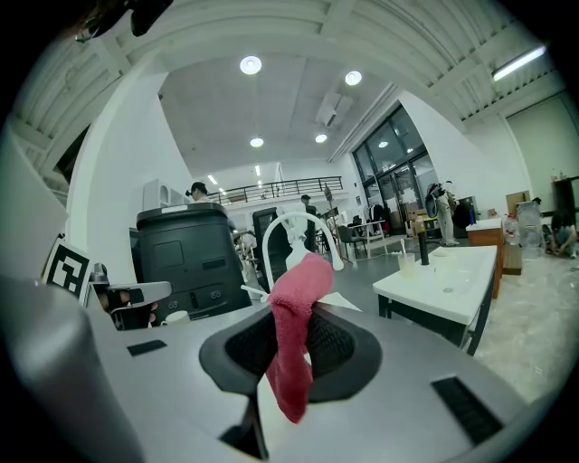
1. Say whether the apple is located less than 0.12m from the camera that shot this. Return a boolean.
This photo doesn't show any apple.
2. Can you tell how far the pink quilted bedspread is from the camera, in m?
I don't see any pink quilted bedspread in this image.
3. Can you see the red cloth? Return a boolean.
True
